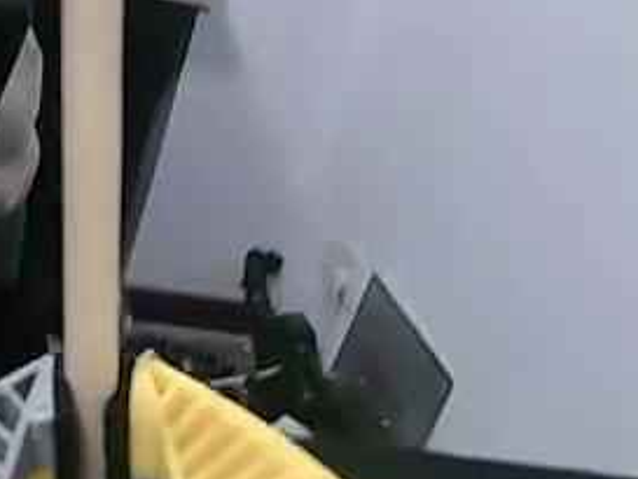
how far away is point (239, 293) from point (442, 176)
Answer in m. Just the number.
0.67
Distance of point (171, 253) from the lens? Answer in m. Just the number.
2.11
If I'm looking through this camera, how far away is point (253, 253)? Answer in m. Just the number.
2.10
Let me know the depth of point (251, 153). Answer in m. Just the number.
2.06
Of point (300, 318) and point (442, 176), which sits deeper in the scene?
point (300, 318)
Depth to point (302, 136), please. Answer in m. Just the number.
2.05
